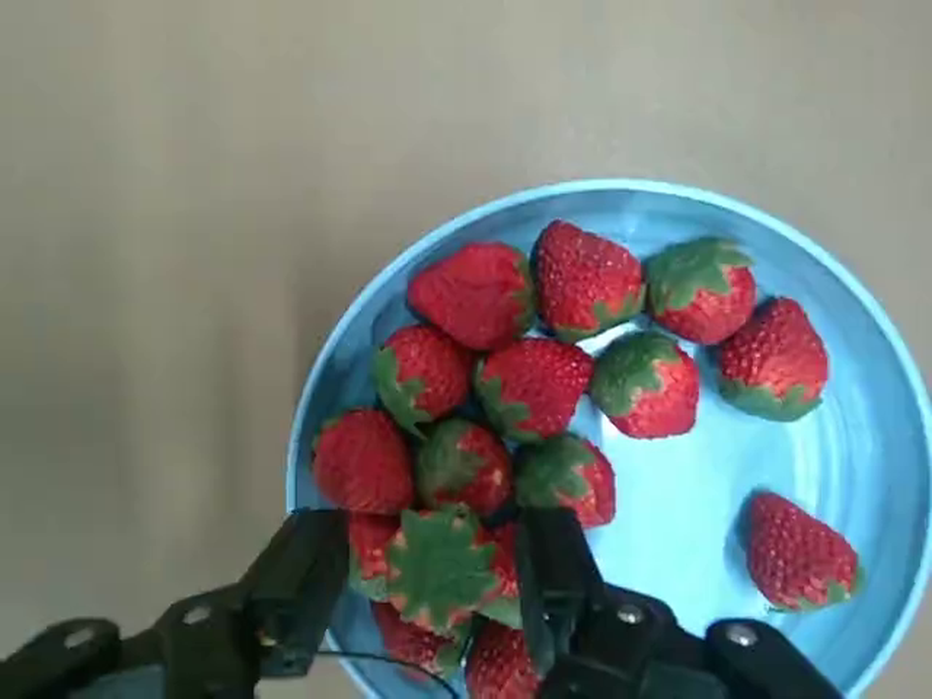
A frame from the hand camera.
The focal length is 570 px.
Input: gripper aperture needed for the dark red strawberries?
(A) 17 mm
(B) 32 mm
Output: (B)
Input: Estimate the distance from the camera to the blue plate.
(A) 177 mm
(B) 325 mm
Output: (A)
Input: depth from camera for the dark red strawberries
(A) 21 mm
(B) 83 mm
(C) 164 mm
(D) 41 mm
Output: (C)
